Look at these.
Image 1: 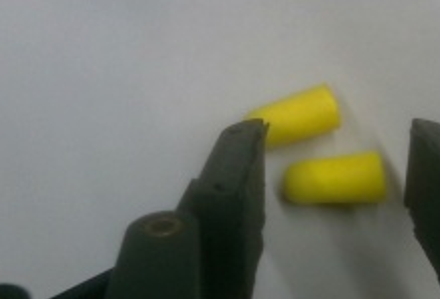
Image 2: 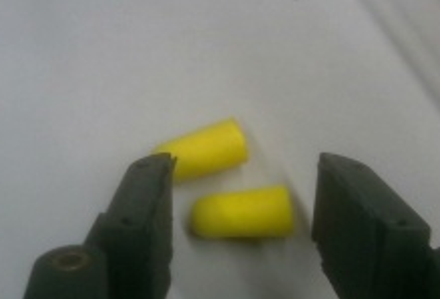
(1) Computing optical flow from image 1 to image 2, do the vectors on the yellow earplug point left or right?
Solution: Left
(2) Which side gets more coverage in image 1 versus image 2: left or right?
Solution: Left
